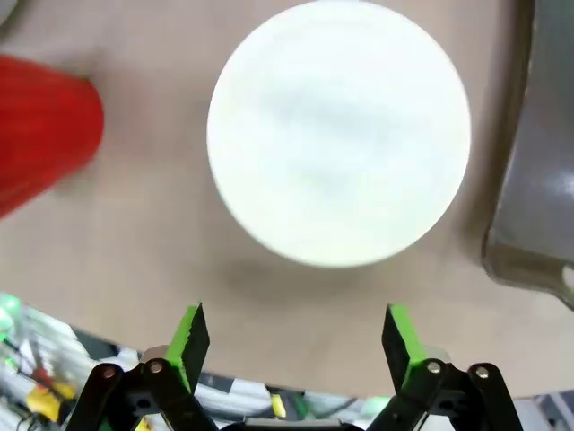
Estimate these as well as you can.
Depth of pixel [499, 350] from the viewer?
21.8 centimeters
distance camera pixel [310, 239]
14.3 centimeters
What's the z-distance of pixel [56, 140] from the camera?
13.1 centimeters
